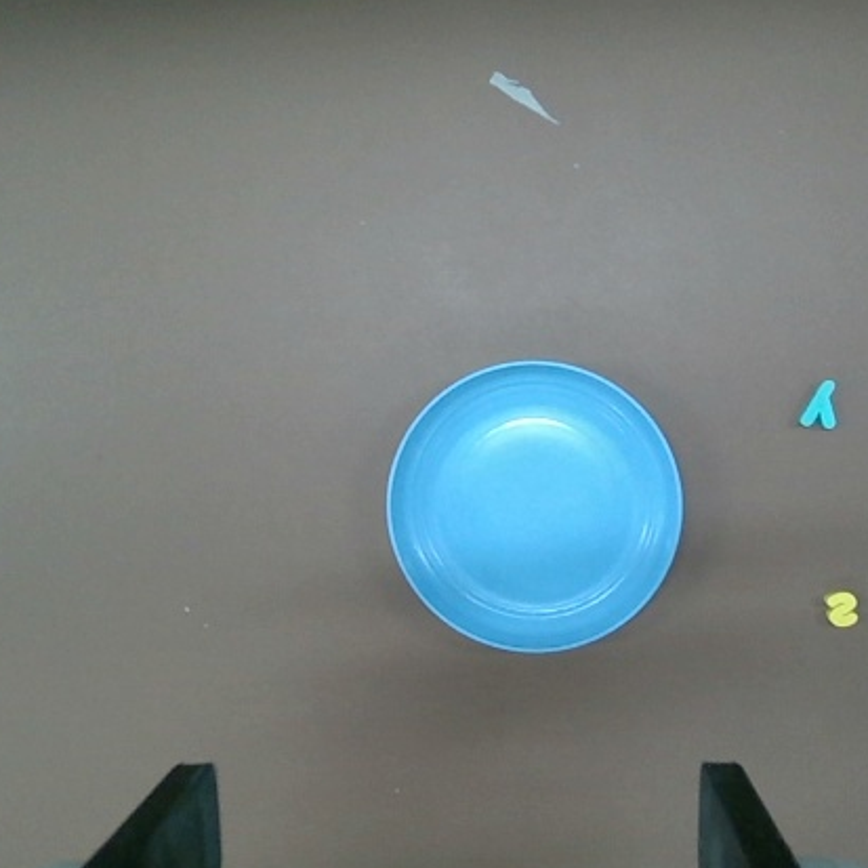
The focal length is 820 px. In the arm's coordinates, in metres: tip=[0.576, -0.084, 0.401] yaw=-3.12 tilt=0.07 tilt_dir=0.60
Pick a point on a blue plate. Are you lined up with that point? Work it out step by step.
Blue plate: pixel (532, 505)
Where the gripper would land: (532, 489)
Offset right in the picture ≈ 0.000 m
Offset up in the picture ≈ -0.011 m
Picture right, in the arm's axes = (cos(yaw), sin(yaw)) = (cos(-3.12), sin(-3.12)) = (-1.000, -0.022)
Picture up, in the arm's axes = (-sin(yaw), cos(yaw)) = (0.022, -1.000)
Move = offset right × picture right + offset up × picture up = 0.000 × (-1.000, -0.022) + (-0.011) × (0.022, -1.000) = (0.000, 0.011) m
Goal = tip + move = (0.576, -0.084) + (0.000, 0.011) = (0.576, -0.073) m
Length of the move = √(0.000² + 0.011²) = 0.011 m
Lined up (within 0.02 m)? 0.011 < 0.02, so yes
